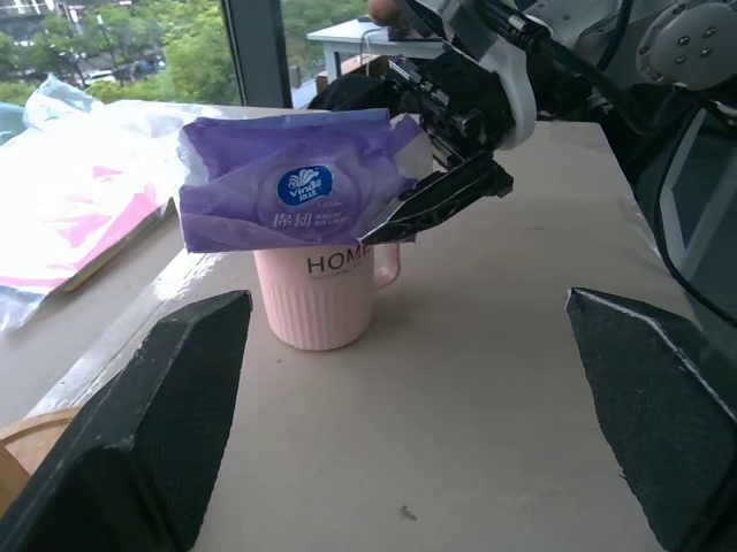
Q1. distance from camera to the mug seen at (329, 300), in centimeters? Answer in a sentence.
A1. From the lens, the mug seen at (329, 300) is about 27.6 centimeters away.

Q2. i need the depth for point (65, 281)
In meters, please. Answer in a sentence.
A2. Point (65, 281) lies at roughly 0.353 meters from the camera.

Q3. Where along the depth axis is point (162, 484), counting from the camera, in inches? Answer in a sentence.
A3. Point (162, 484) sits 2.4 inches from the camera.

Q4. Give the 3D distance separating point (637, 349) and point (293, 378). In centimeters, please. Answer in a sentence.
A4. Point (637, 349) and point (293, 378) sit about 23.0 centimeters from each other.

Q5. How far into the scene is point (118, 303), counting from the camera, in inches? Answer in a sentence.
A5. The camera sees point (118, 303) at a depth of 13.7 inches.

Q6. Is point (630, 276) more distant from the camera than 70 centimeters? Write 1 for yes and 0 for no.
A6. 0

